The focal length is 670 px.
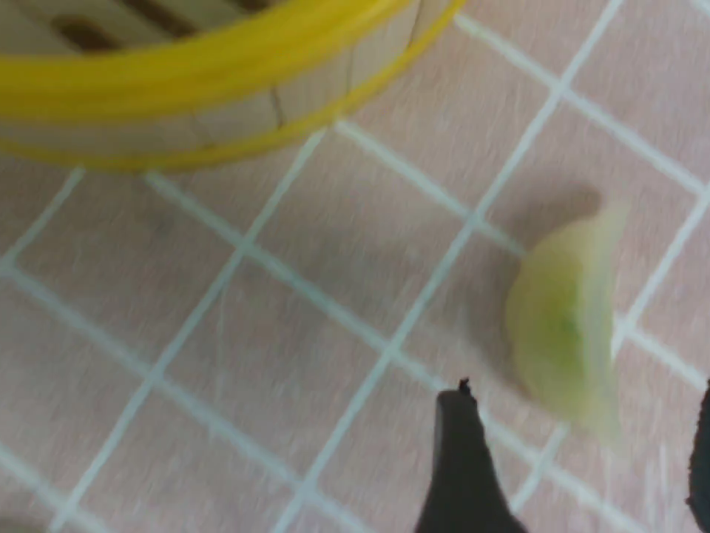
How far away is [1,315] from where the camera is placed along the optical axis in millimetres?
178

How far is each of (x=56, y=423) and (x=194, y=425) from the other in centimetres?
3.7

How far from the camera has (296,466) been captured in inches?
7.04

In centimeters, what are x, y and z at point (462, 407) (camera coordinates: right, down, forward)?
(1.8, 2.3, 11.3)

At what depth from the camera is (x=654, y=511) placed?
0.18 m

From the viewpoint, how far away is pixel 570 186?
187 mm

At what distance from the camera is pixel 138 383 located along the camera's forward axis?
0.18 metres

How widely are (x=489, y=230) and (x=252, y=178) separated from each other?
0.07 meters

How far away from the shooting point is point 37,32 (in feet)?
0.54

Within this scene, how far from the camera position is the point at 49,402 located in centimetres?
17.7

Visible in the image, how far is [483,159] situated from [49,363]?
0.13m

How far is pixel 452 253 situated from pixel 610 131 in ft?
0.18

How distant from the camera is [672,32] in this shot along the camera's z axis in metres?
0.19

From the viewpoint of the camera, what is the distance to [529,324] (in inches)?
7.05

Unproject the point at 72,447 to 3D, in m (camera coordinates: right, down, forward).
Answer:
(-0.076, 0.049, 0.177)

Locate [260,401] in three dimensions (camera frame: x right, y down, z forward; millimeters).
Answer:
(-25, 37, 180)

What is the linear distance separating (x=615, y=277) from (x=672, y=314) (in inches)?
0.70

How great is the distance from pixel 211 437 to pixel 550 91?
13.2 centimetres
